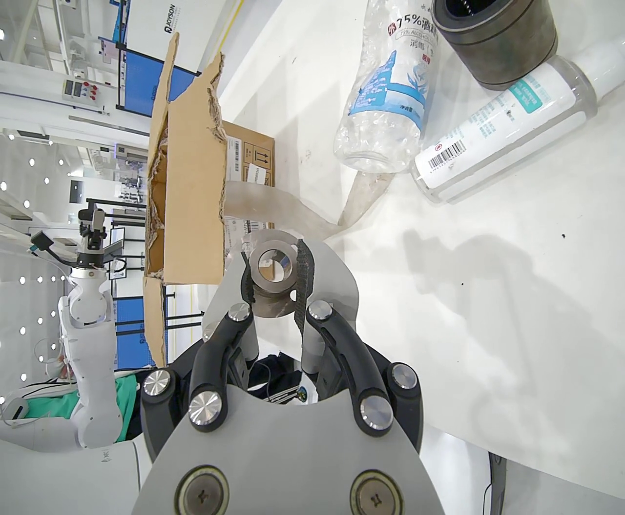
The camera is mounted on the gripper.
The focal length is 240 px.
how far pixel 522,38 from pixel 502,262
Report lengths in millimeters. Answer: 131 mm.
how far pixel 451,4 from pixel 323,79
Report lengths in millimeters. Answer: 209 mm.
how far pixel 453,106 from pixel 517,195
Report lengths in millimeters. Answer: 87 mm.
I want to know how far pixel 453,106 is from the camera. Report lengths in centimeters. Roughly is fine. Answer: 18 cm.
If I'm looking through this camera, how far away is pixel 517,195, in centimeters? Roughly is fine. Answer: 14 cm.
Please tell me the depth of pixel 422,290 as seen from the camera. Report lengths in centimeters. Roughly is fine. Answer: 20 cm.
